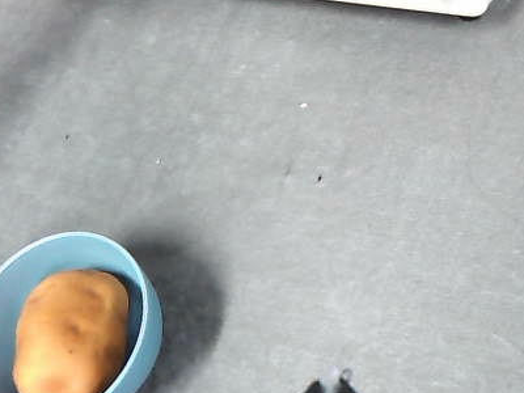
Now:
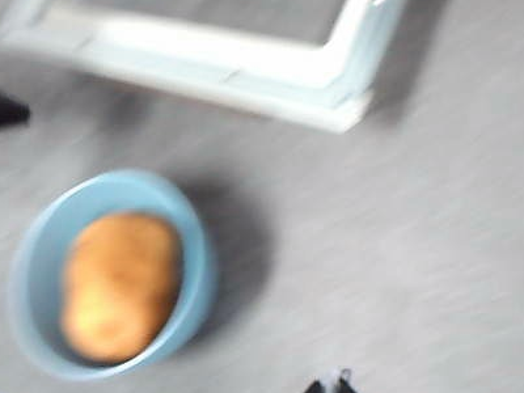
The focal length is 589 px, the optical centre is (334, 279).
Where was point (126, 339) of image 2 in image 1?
[74, 392]
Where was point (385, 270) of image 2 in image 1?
[329, 325]
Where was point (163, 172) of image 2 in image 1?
[113, 235]
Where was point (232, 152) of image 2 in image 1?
[186, 215]
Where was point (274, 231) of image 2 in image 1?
[224, 288]
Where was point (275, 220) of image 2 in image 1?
[225, 278]
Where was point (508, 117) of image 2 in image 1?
[439, 188]
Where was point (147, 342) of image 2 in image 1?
out of view
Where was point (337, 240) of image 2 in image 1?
[283, 297]
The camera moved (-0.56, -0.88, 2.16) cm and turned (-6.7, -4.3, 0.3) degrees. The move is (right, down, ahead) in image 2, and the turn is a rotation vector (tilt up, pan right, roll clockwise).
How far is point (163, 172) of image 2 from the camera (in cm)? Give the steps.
Same point in image 1: (113, 235)
Lens distortion: small
Without the rotation = (113, 235) rotated by (6.7, 4.3, -0.3) degrees = (159, 168)
Parallax in x = 159 − 163 = -4 px, too small to triangulate
Depth by eye ≈ 41.0 cm
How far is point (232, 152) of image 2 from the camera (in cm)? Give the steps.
Same point in image 1: (186, 215)
Lens distortion: small
Without the rotation = (186, 215) rotated by (6.7, 4.3, -0.3) degrees = (229, 146)
Parallax in y = 146 − 152 = -6 px, too small to triangulate
Depth by eye ≈ 39.8 cm
